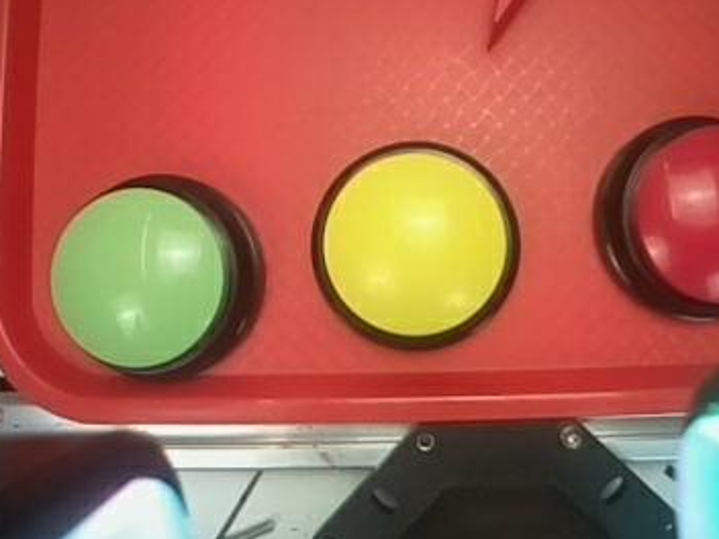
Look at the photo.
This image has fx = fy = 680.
Question: Assess if the spot at <417, 335> is at a larger distance from the camera than the spot at <248, 3>.
(A) Yes (B) No
Answer: (B)

Question: What's the range from the camera to the spot at <197, 109>?
(A) 16.2 centimetres (B) 30.3 centimetres (C) 56.7 centimetres
Answer: (B)

Question: Report the depth value at the spot at <546, 111>.
(A) 6.1 centimetres (B) 10.2 centimetres (C) 17.1 centimetres (D) 28.7 centimetres
Answer: (D)

Question: What is the depth value of the spot at <303, 225>?
(A) 88.2 centimetres (B) 51.2 centimetres (C) 29.7 centimetres (D) 152.1 centimetres
Answer: (C)

Question: What's the as-the-crow-flies distance from the spot at <303, 225> to the spot at <664, 74>?
(A) 65.5 centimetres (B) 9.0 centimetres (C) 33.7 centimetres (D) 17.4 centimetres
Answer: (D)

Question: Under 40 centimetres from the camera, the spot at <630, 433>?
(A) No (B) Yes
Answer: (B)

